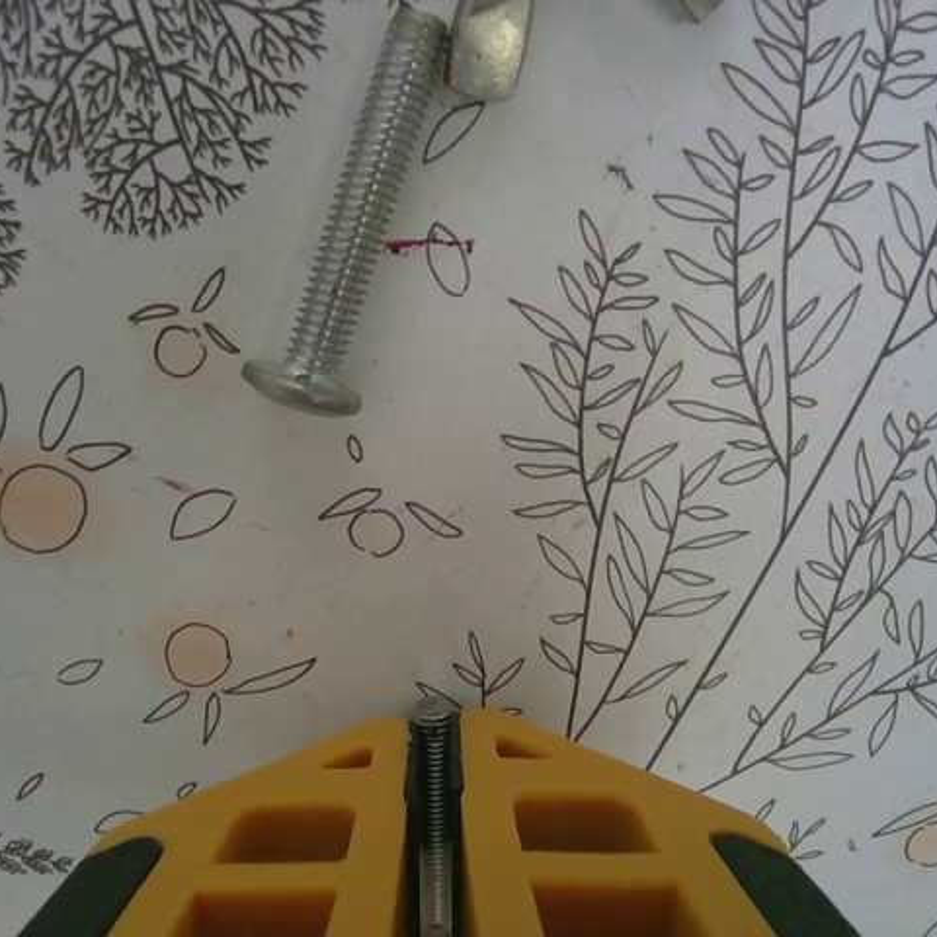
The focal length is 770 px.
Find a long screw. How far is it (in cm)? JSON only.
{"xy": [350, 213], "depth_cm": 7.7}
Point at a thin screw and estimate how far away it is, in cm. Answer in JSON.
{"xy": [434, 840], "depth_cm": 8.8}
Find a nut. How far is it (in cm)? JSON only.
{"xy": [487, 40], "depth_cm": 7.2}
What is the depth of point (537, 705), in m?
0.093
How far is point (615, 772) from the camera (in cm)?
7.4
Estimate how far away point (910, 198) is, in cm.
7.6
